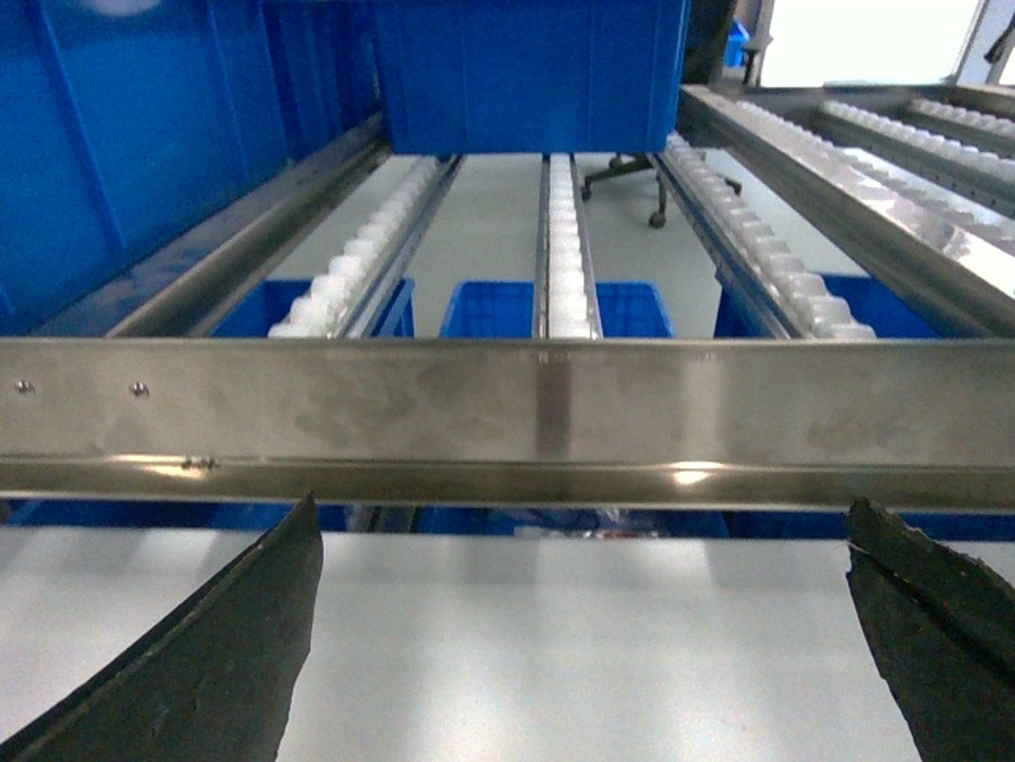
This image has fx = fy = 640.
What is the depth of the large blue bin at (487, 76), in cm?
69.8
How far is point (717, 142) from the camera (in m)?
0.85
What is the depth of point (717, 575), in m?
0.39
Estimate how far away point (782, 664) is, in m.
0.34
